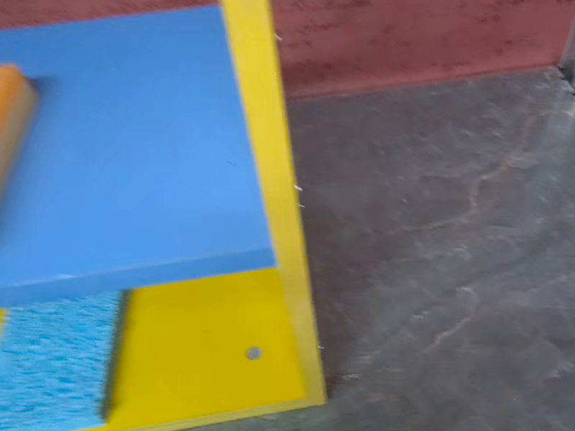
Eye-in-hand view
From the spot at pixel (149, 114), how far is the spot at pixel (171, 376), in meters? 0.149 meters
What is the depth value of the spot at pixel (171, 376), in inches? 12.1 inches
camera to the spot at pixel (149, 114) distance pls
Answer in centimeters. 25.9 centimeters
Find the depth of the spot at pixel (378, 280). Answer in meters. 0.350 meters
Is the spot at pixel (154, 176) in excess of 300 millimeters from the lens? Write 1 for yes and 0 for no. 0
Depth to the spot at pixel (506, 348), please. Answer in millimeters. 300 millimeters
